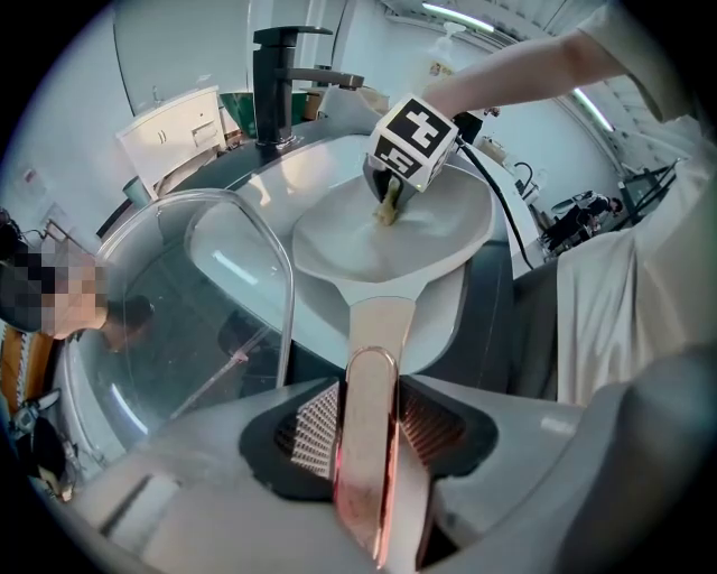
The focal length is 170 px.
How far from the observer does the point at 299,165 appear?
230 mm

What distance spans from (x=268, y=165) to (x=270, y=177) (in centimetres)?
1.8

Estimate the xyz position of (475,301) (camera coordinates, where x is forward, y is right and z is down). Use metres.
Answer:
(0.166, 0.125, 0.010)

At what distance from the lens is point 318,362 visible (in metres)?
0.116

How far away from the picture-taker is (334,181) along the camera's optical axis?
11.47 inches

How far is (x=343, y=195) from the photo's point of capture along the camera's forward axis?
293mm

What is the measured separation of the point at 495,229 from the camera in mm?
235

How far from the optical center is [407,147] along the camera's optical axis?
0.125 meters

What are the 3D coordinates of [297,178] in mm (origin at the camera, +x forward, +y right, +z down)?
(238, -108, -187)

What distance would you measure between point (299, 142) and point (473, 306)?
1.156 feet

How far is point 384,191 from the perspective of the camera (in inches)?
10.70

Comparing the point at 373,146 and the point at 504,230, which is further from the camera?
the point at 504,230

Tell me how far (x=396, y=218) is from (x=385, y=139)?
17.9cm

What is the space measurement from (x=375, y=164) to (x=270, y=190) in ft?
0.512

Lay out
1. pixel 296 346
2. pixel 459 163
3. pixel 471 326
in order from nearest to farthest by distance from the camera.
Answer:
pixel 296 346 < pixel 471 326 < pixel 459 163

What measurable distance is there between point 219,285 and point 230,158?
0.686 feet

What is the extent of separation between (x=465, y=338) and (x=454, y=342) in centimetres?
1.4

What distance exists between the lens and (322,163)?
26.2cm

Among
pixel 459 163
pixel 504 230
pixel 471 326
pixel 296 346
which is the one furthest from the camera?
pixel 459 163

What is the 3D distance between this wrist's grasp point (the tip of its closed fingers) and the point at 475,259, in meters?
0.188

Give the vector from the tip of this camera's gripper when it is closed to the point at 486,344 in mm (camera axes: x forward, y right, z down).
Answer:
(36, 119, 1)

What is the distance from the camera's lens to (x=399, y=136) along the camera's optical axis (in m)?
0.118

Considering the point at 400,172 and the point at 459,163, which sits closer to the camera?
the point at 400,172

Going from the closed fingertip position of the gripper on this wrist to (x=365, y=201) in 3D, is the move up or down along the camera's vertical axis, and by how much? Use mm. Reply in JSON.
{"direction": "up", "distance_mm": 228}

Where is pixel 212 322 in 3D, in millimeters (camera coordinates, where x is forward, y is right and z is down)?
(108, -121, 25)

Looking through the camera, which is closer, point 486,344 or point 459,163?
point 486,344

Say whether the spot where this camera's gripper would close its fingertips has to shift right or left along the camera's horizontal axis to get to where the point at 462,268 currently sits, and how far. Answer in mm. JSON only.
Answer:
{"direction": "right", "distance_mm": 110}
